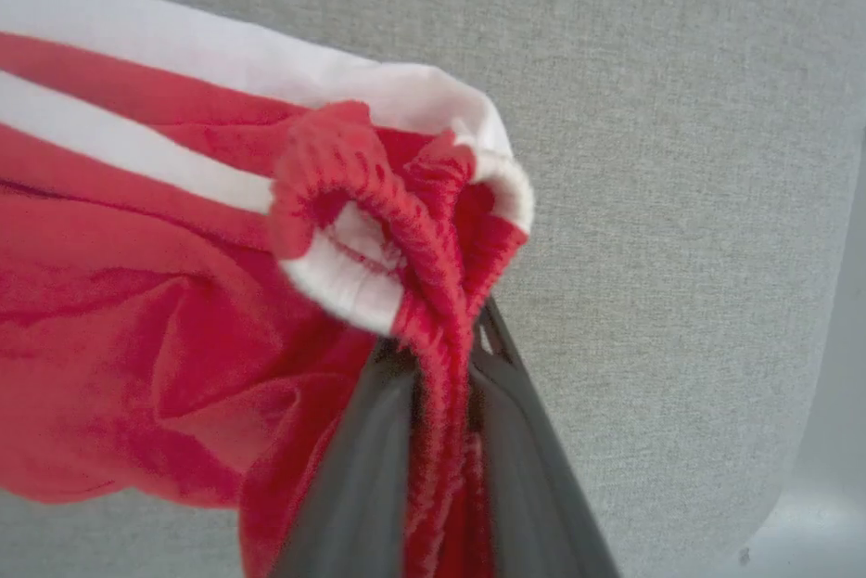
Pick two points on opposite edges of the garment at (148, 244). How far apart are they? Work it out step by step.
True span ≈ 15.2 cm
Edge pixels: (98, 494), (196, 12)
Span in the image = √((196 - 98)² + (494 - 12)²) = 492 px
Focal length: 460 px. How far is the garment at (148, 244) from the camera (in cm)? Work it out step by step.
Depth = focal length · true span / span in the image = 460 · 15.2 / 492 = 14.2 cm
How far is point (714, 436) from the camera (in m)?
0.197
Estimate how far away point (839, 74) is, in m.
0.190
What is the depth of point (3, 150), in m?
0.121
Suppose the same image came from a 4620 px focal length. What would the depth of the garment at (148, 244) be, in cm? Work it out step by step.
Depth = focal length · true span / span in the image = 4620 · 15.2 / 492 = 142.7 cm
